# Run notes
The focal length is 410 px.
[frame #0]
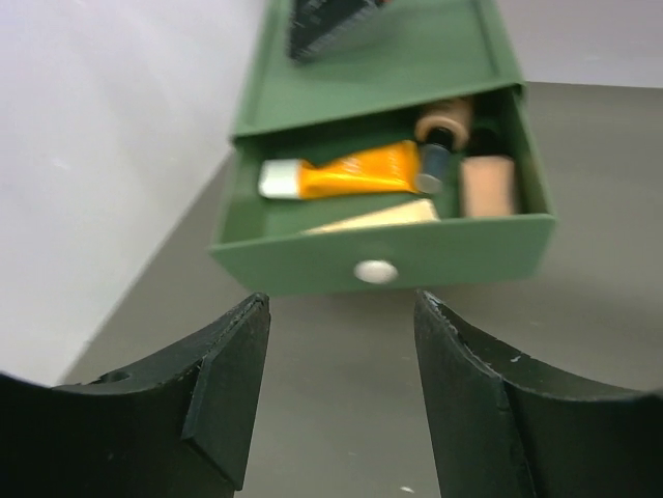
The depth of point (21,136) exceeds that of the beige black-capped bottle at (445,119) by 10.7 centimetres.
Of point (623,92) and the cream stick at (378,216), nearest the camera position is the cream stick at (378,216).
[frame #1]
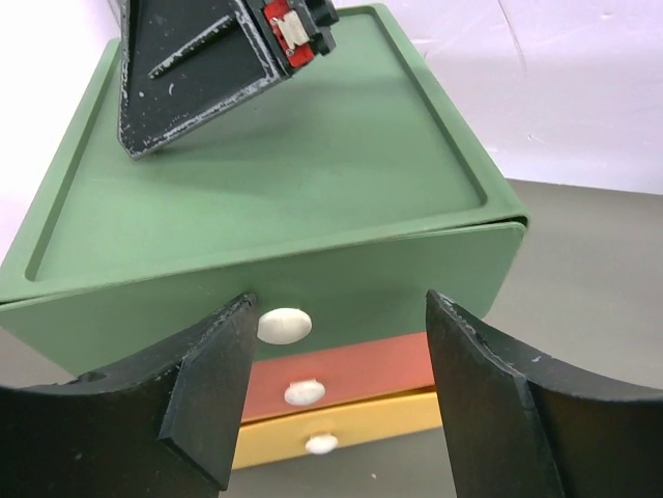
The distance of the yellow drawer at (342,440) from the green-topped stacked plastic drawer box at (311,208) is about 19.7 centimetres.
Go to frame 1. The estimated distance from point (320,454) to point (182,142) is 23.4 centimetres.
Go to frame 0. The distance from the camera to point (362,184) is 29.2 centimetres.
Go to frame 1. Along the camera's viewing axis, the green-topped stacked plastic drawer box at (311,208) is 15.3 centimetres out.
